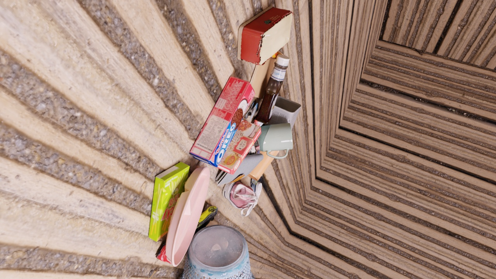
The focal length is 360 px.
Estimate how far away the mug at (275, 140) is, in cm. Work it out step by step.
Opposite edges: (276, 124), (276, 159)
Physical size ≈ 11.0 cm
Size in pixels = 159 − 124 = 35 px
Depth = focal length × physical size ÷ size in pixels = 360 × 11.0 ÷ 35 = 113.1 cm
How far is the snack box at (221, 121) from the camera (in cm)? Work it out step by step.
Opposite edges: (245, 80), (202, 161)
Physical size ≈ 20.9 cm
Size in pixels = √((245 − 202)² + (161 − 80)²) = 92 px
Depth = focal length × physical size ÷ size in pixels = 360 × 20.9 ÷ 92 = 81.8 cm
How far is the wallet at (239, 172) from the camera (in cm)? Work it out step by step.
Opposite edges: (215, 181), (263, 157)
Physical size ≈ 15.2 cm
Size in pixels = √((263 − 215)² + (181 − 157)²) = 54 px
Depth = focal length × physical size ÷ size in pixels = 360 × 15.2 ÷ 54 = 101.3 cm
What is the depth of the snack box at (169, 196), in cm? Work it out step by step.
Opposite edges: (179, 162), (154, 240)
Physical size ≈ 17.6 cm
Size in pixels = √((179 − 154)² + (240 − 162)²) = 82 px
Depth = focal length × physical size ÷ size in pixels = 360 × 17.6 ÷ 82 = 77.3 cm
